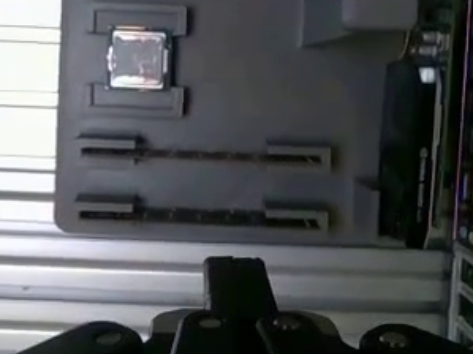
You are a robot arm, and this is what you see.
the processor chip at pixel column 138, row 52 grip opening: 34 mm
